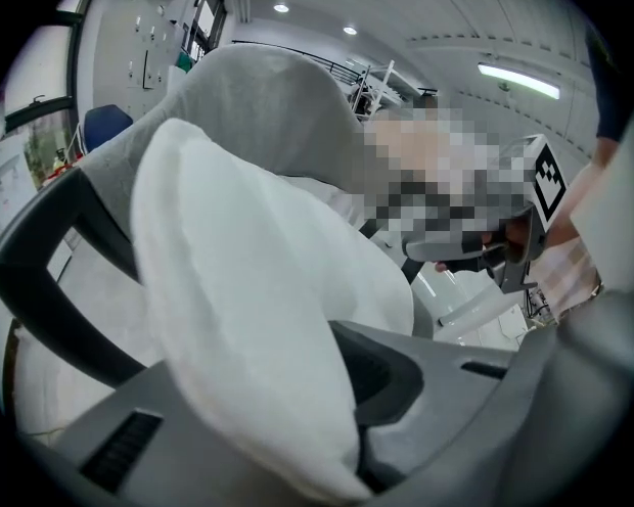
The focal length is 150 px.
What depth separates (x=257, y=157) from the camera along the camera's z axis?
265 mm

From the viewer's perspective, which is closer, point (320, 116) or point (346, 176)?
point (320, 116)

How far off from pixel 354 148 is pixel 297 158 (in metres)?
0.13

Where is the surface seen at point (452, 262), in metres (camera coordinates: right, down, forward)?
(0.166, 0.012, 0.154)

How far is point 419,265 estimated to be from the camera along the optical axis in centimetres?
31.1

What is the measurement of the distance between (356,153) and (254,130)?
21.9cm

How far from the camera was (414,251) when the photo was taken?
0.14 meters

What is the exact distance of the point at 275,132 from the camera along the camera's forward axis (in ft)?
0.82

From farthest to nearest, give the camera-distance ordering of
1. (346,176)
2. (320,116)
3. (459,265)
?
(346,176)
(320,116)
(459,265)

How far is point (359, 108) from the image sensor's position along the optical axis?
207.2 centimetres

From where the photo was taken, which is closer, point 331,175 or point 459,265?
point 459,265

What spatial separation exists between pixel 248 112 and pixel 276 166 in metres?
0.12

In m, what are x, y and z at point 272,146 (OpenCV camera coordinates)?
(-0.090, -0.215, 0.267)

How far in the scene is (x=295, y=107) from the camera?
232 mm

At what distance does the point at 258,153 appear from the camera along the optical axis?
0.860ft

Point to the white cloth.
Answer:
(245, 326)

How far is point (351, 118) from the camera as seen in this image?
26.1 cm
